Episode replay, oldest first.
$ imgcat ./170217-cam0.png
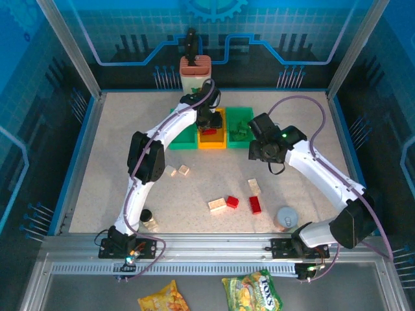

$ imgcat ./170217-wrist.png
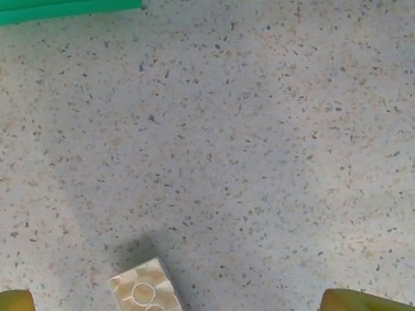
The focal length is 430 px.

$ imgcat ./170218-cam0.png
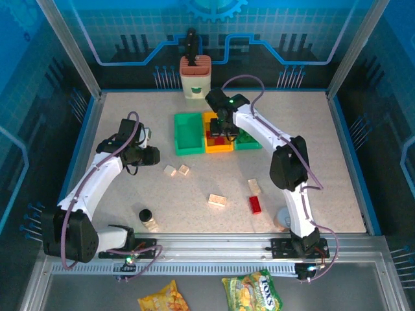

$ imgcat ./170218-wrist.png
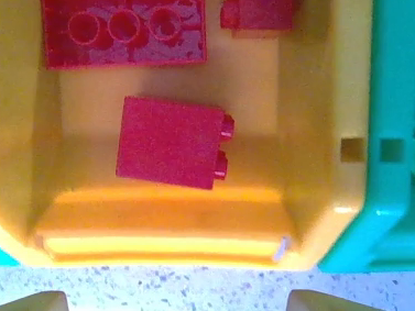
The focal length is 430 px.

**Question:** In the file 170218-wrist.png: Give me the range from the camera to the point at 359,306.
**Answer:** 3.3 inches

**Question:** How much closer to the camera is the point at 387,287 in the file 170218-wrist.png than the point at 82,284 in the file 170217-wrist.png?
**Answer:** 1.8 inches

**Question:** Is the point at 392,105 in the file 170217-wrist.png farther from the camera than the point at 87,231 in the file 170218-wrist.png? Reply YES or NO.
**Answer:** YES

